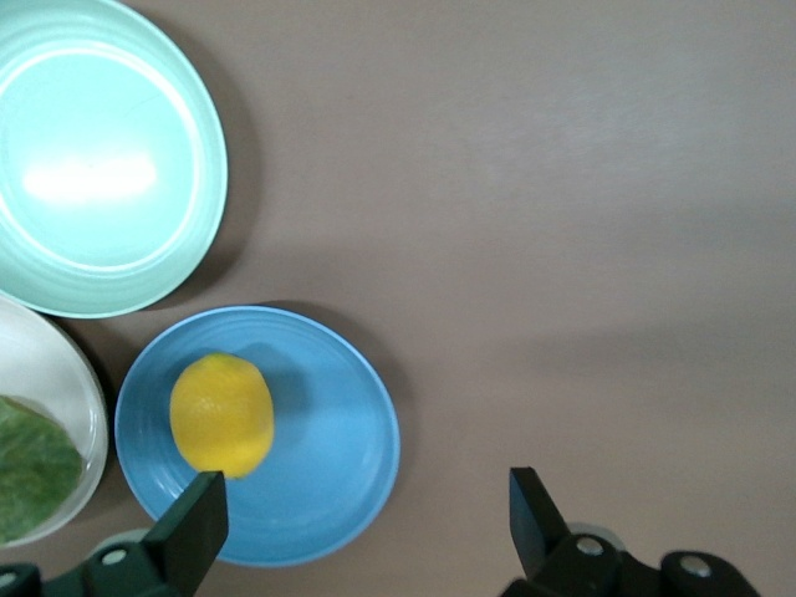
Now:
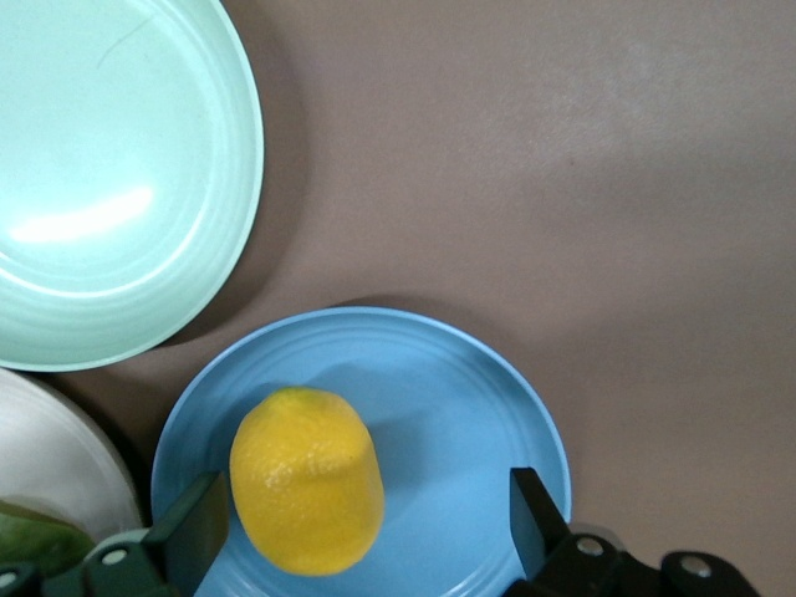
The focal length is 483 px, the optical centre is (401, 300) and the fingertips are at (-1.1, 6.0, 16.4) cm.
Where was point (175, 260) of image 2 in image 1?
[157, 254]
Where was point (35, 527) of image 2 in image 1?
[30, 420]
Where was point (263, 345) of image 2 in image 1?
[207, 322]
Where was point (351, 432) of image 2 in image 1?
[253, 387]
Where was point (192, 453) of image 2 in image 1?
[148, 386]
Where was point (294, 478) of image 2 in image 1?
[209, 410]
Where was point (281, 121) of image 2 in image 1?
[242, 170]
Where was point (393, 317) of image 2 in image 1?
[298, 320]
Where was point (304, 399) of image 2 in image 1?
[226, 362]
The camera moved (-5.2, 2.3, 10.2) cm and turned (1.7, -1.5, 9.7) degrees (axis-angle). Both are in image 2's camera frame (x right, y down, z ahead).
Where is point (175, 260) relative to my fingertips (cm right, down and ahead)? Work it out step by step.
Match in image 1: (157, 254)
Lens distortion: small
Without the rotation = (157, 254) rotated by (-1.7, 1.5, -9.7) degrees = (170, 309)
Shift in y = 309 - 260 = 49 px
Pixels from centre = 309 - 300 = 9 px
Depth = (focal length · move down - pixels from centre · move ahead) / shift = (483 · 2.3 - 9 · 10.2) / 49 = (1110.9 - 91.8) / 49 = 1019.1 / 49 = 20.8 cm
Right of the camera = (x - centre x) · depth / focal length = (175 - 401) · 20.8 / 483 = -9.7 cm
Down from the camera = (y - centre y) · depth / focal length = (260 - 300) · 20.8 / 483 = -1.7 cm
Offset = (right, down, depth) - fingertips = (-9.7, -1.7, 20.8) - (-1.1, 6.0, 16.4) = (-8.6, -7.7, 4.4) cm
Between the fingers? no
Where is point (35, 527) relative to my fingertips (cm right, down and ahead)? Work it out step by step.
Match in image 1: (30, 420)
Lens distortion: small
Without the rotation = (30, 420) rotated by (-1.7, 1.5, -9.7) degrees = (72, 492)
Shift in x = 72 - 35 = 37 px
Pixels from centre = 72 - 401 = -329 px
Depth = (focal length · move right - pixels from centre · move ahead) / shift = (483 · (-5.2) - (-329) · 10.2) / 37 = (-2511.6 - (-3355.8)) / 37 = 844.2 / 37 = 22.8 cm
Right of the camera ≈ -17.4 cm
Down from the camera ≈ 10.9 cm
Offset = (right, down, depth) - fingertips = (-17.4, 10.9, 22.8) - (-1.1, 6.0, 16.4) = (-16.3, 4.9, 6.4) cm
Between the fingers? no
